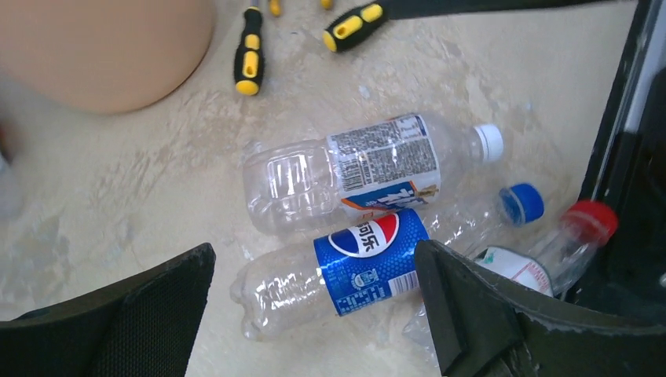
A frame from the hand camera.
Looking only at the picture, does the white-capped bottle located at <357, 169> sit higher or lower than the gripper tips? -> Higher
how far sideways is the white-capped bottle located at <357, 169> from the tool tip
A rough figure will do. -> 2 cm to the right
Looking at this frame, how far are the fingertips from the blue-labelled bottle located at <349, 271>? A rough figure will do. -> Roughly 8 cm
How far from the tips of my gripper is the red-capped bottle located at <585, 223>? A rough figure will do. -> Roughly 21 cm
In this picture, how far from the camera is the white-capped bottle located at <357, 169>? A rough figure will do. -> Roughly 24 cm
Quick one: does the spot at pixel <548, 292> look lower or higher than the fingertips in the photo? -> Lower
